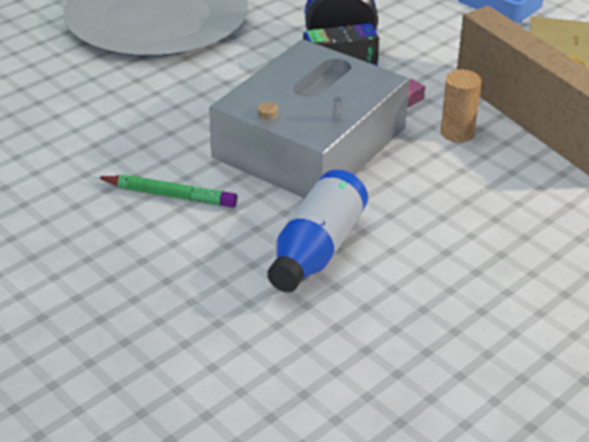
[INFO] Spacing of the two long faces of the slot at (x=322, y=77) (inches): 1.3 inches
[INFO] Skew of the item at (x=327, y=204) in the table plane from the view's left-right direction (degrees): 65°
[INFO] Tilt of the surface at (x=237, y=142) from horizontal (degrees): 90°
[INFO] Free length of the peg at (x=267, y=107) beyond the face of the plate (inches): 0.3 inches
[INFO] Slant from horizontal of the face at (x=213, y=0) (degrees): 18°
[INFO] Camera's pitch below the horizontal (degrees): 40°
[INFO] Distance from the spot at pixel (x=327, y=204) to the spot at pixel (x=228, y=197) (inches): 4.5 inches
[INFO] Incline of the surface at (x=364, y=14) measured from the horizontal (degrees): 89°
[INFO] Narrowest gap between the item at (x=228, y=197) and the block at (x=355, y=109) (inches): 1.7 inches
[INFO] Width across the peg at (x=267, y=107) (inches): 0.8 inches
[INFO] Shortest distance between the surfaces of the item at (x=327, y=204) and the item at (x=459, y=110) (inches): 6.3 inches
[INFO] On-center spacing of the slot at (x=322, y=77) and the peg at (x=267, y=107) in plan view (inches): 3.5 inches
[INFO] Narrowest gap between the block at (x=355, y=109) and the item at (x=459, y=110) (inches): 1.4 inches
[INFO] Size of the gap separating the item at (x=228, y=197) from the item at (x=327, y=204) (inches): 2.8 inches
